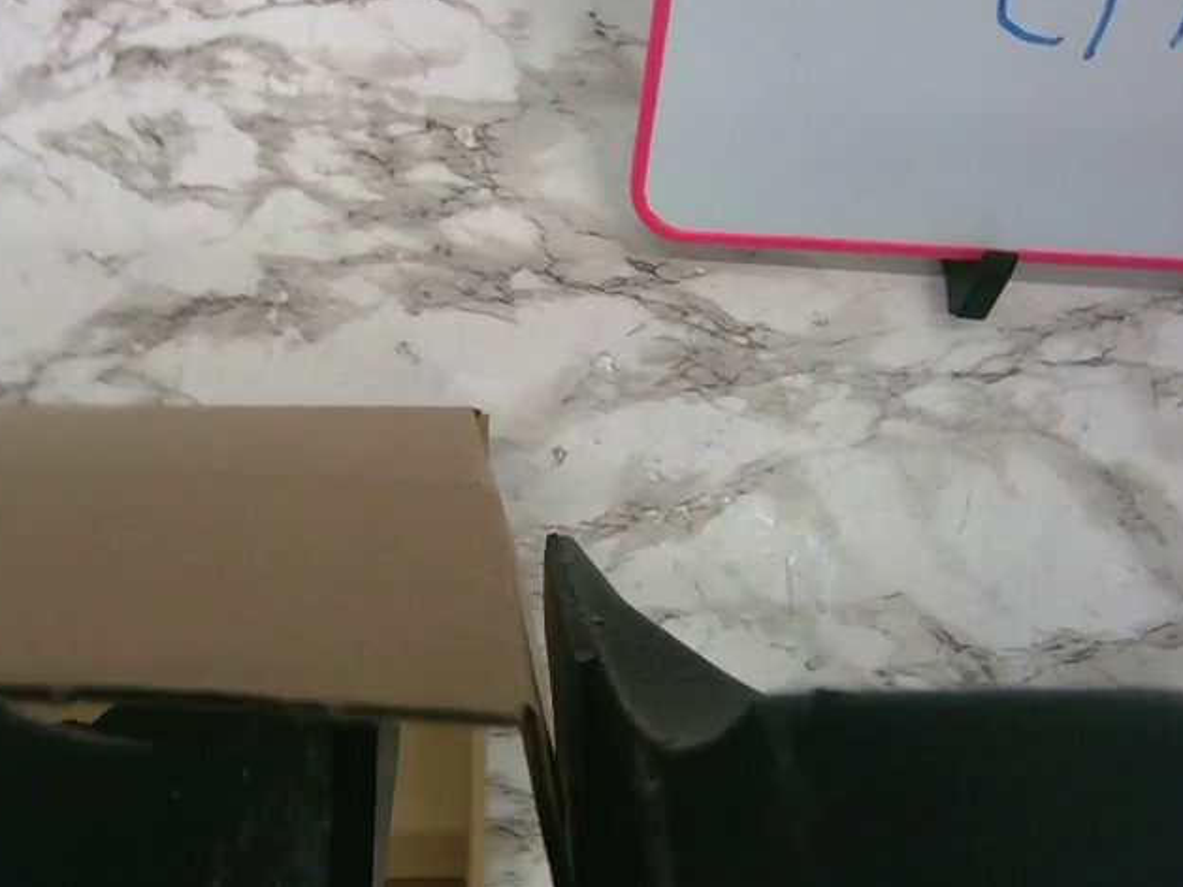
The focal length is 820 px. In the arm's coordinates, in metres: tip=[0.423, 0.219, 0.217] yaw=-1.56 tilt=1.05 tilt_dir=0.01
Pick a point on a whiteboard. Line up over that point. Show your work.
Whiteboard: at (1050, 125)
Going straight down, the gripper lands at: (496, 578)
Offset right in the image ≈ 0.209 m
Offset up in the image ≈ 0.165 m
Image right, in the arm's axes = (cos(yaw), sin(yaw)) = (cos(-1.56), sin(-1.56)) = (0.011, -1.000)
Image up, in the arm's axes = (-sin(yaw), cos(yaw)) = (1.000, 0.011)
Move = offset right * image right + offset up * image up = 0.209 * (0.011, -1.000) + 0.165 * (1.000, 0.011) = (0.167, -0.207) m
New position = tip + move = (0.423, 0.219) + (0.167, -0.207) = (0.590, 0.012) m
Length of the move = sqrt(0.167^2 + (-0.207)^2) = 0.266 m
Lined up to begin with (within 0.02 m)? 0.266 >= 0.02, so no
